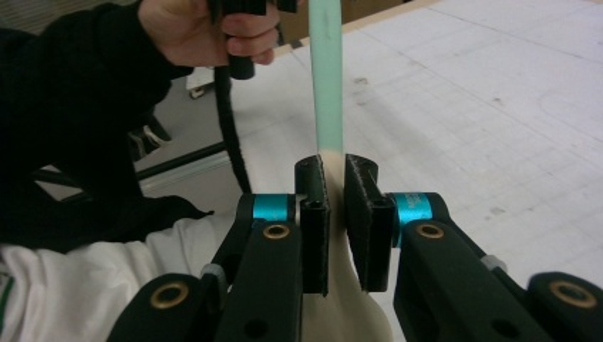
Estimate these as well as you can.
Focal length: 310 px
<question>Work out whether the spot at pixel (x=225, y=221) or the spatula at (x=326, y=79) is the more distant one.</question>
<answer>the spot at pixel (x=225, y=221)</answer>
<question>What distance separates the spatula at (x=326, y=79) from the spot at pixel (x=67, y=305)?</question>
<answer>roughly 27.4 cm</answer>
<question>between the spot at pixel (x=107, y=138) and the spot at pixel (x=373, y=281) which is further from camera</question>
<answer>the spot at pixel (x=107, y=138)</answer>
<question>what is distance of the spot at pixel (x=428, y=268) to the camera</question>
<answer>roughly 5.8 cm</answer>
